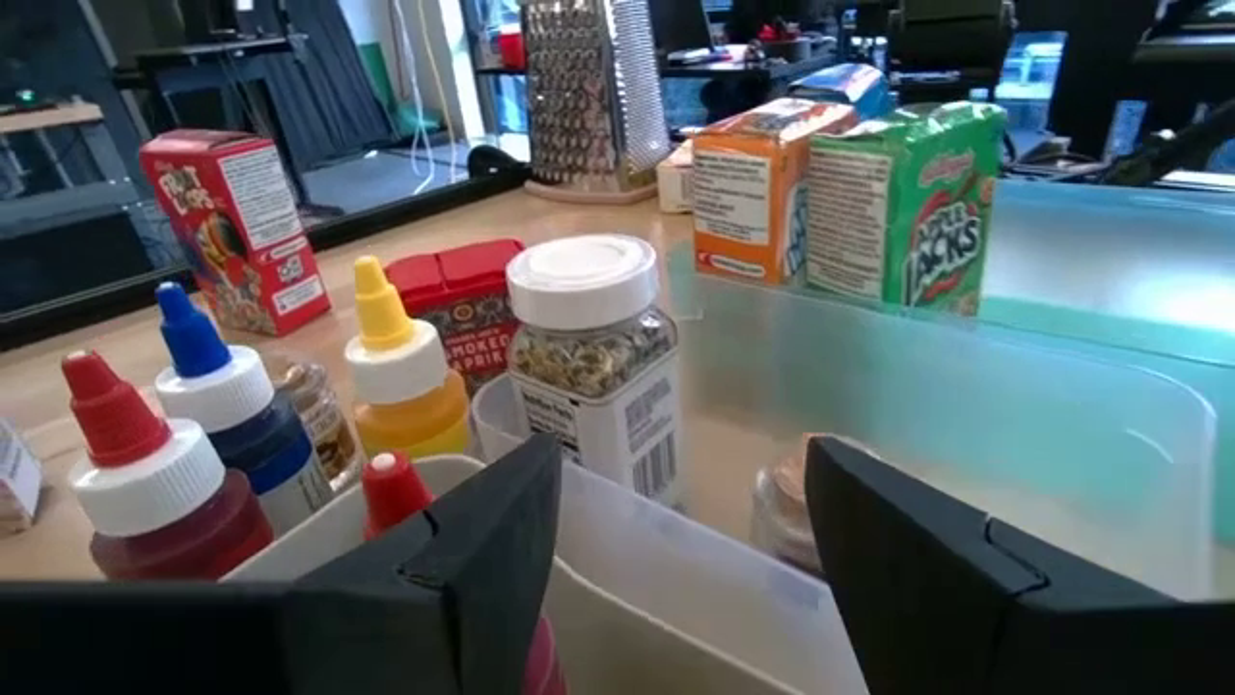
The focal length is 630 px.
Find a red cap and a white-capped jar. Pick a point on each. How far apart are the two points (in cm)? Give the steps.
Red cap: pixel (394, 489), depth ~ 9.3 cm
White-capped jar: pixel (587, 348), depth ~ 17.9 cm
Difference in the image plane ~ 3.2 cm
Depth difference = 17.9 - 9.3 = 8.6 cm
Distance = sqrt(difference in the image plane**2 + depth difference**2) = sqrt(3.2**2 + 8.6**2) = 9.2 cm
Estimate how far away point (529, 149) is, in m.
0.65
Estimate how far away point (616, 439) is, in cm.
18.6
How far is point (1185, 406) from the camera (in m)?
0.17
